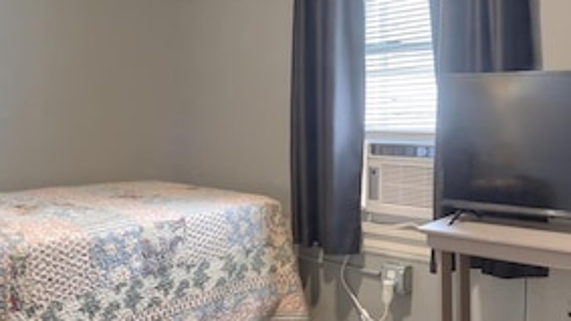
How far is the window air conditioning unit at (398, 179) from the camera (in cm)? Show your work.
Opposite edges: (401, 140), (402, 218)
True size ≈ 33.5 cm
Size in the image = √((402 − 401)² + (218 − 140)²) = 78 px
Focal length ≈ 640 px
Depth = focal length × true size ÷ size in the image = 640 × 33.5 ÷ 78 = 274.9 cm
